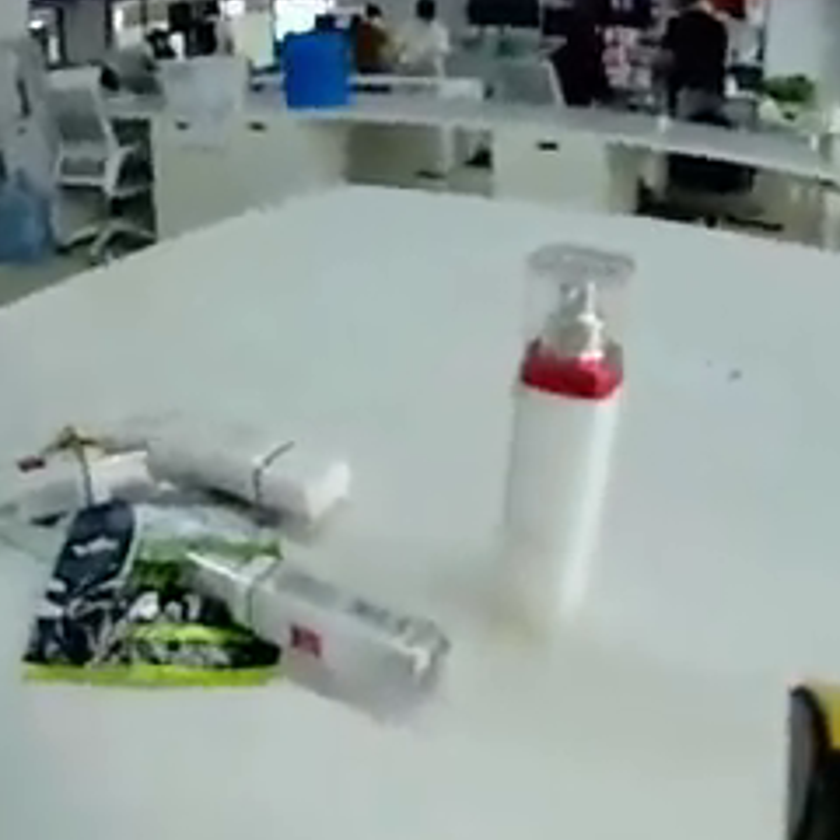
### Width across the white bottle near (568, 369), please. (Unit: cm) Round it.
Approximately 4 centimetres.

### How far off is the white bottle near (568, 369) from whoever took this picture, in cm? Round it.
Estimated at 26 centimetres.

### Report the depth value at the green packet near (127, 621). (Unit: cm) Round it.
Around 31 centimetres.

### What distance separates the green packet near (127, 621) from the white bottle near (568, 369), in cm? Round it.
approx 22 centimetres

